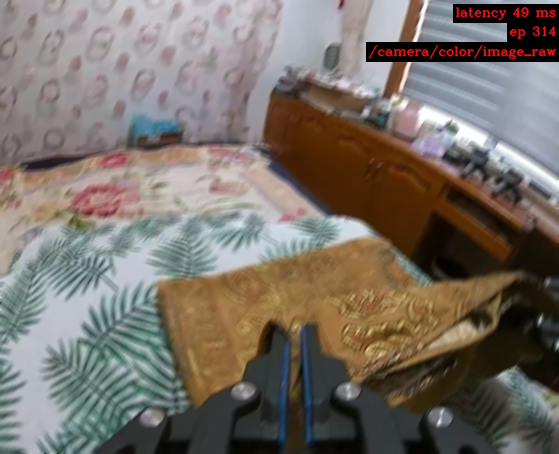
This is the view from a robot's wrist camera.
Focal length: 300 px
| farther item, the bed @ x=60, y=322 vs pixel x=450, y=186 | Pixel x=450, y=186. |
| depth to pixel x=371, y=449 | 51 millimeters. |
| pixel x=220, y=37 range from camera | 1632 millimeters. |
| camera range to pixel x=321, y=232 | 437 millimeters. |
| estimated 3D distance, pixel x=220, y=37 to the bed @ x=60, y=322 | 1954 millimeters. |
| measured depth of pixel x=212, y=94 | 1840 millimeters. |
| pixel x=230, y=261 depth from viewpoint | 347 millimeters. |
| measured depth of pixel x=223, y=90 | 1858 millimeters. |
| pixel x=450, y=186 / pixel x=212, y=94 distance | 1562 millimeters. |
